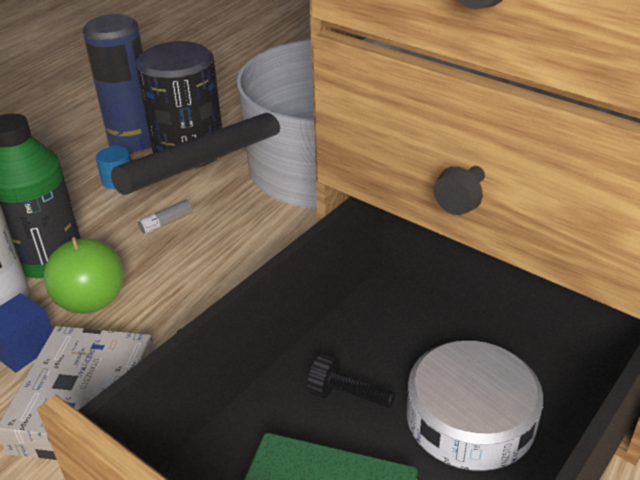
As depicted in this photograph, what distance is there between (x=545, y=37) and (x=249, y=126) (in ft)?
1.061

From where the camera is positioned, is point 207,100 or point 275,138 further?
point 207,100

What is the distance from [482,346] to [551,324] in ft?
0.232

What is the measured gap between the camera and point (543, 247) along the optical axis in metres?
0.432

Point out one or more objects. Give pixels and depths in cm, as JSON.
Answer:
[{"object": "can", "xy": [118, 79], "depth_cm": 74.2}]

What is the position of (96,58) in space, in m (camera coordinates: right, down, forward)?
(-0.214, -0.174, 0.731)

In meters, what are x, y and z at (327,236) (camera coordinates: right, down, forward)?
(0.005, -0.002, 0.545)

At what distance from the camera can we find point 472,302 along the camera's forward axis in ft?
1.942

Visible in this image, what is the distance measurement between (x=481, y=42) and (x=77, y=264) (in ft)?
1.141

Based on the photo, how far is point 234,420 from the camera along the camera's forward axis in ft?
1.685

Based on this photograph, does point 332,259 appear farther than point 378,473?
Yes

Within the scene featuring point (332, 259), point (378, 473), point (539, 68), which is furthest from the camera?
point (332, 259)

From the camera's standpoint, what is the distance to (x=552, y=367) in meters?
0.543

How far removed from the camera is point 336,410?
1.700 ft

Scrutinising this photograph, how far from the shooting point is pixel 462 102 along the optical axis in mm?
416

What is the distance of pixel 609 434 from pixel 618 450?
0.282 feet

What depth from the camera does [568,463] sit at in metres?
0.382

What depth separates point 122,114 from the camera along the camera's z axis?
30.13 inches
